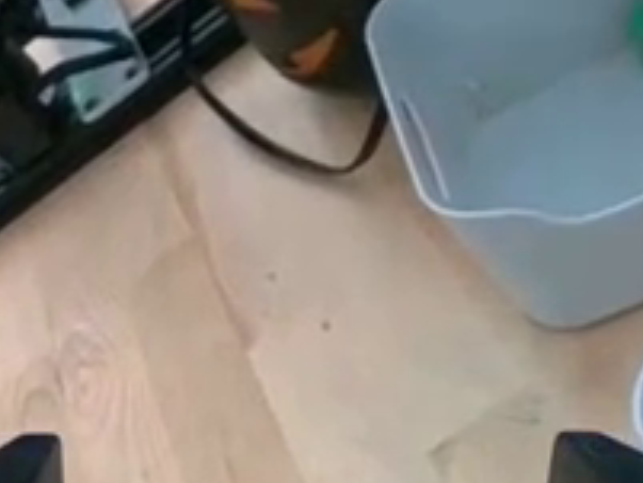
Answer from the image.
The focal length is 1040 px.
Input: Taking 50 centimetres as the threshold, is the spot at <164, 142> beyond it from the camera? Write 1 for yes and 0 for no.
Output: 1
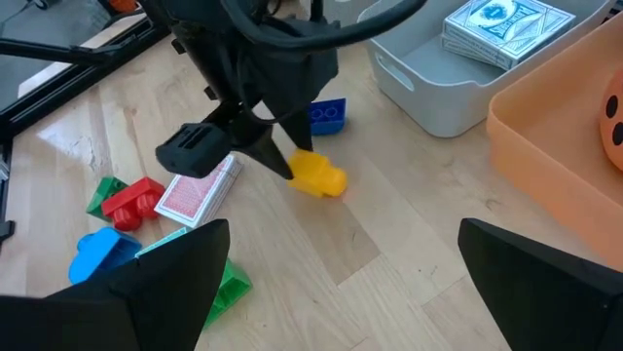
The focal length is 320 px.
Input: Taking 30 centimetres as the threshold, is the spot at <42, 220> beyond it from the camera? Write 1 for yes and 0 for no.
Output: 1
